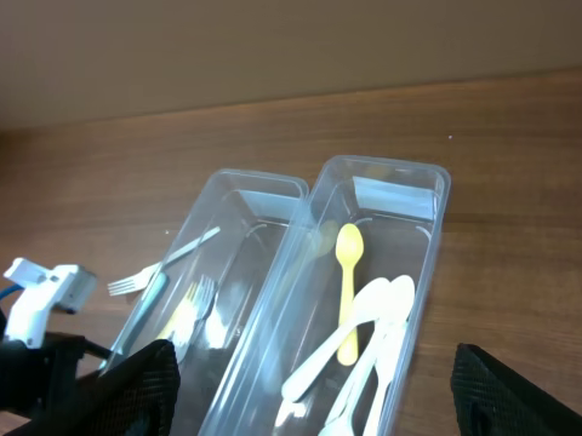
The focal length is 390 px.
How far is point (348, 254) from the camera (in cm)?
45.1
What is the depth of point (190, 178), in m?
0.62
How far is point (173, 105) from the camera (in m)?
0.72
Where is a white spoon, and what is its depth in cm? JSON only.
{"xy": [375, 303], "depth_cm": 41.0}
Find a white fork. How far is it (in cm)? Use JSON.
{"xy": [136, 282], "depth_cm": 54.2}
